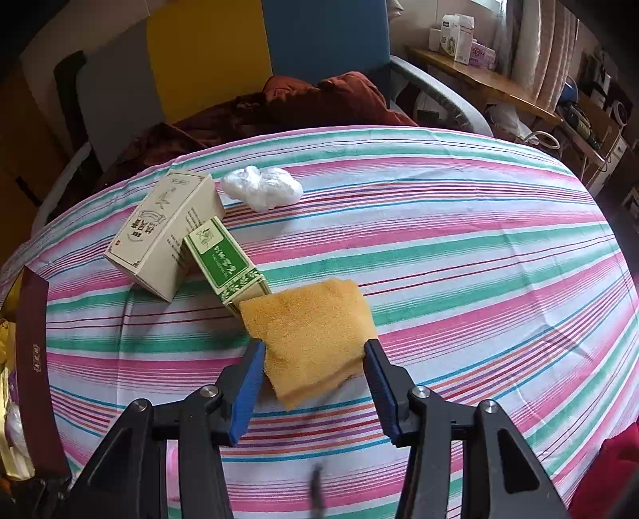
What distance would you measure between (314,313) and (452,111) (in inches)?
21.05

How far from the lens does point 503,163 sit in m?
0.240

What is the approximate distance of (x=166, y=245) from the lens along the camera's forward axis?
151 mm

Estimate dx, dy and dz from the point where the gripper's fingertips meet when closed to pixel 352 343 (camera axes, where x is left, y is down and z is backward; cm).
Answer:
(-1.7, -0.5, 1.3)

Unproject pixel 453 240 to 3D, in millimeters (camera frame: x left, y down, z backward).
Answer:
(-121, -33, -186)

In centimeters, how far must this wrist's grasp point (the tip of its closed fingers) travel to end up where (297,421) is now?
5.2

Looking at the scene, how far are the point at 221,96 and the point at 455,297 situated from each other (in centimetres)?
80.6

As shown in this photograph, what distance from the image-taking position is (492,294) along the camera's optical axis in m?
0.161

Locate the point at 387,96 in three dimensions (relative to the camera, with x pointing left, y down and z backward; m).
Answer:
(-0.244, -0.604, -0.623)

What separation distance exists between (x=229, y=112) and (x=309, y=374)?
662 millimetres

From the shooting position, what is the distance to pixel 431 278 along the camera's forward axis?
0.172 m

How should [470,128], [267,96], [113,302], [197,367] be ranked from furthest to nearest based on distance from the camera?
[267,96] > [470,128] > [113,302] > [197,367]

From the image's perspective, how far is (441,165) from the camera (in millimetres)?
232

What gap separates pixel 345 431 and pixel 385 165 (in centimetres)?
24.3

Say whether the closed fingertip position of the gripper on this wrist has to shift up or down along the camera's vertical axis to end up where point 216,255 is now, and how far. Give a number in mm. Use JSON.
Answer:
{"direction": "up", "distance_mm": 52}

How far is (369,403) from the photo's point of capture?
13.5cm

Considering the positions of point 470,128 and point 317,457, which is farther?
point 470,128

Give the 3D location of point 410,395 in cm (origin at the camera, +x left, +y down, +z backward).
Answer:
(-3.4, 4.1, -7.4)

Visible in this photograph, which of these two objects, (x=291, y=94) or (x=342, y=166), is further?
(x=291, y=94)

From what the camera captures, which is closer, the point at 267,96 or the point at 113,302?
the point at 113,302

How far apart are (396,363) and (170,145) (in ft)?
1.921

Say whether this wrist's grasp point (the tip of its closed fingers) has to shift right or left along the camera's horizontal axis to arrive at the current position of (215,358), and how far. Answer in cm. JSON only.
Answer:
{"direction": "left", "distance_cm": 6.8}

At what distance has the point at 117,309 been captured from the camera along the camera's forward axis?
0.557ft

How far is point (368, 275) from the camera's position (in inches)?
6.93

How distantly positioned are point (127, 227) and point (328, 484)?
229 millimetres

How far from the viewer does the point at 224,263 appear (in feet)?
0.502

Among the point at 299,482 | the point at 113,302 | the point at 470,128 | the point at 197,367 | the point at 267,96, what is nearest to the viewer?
the point at 299,482
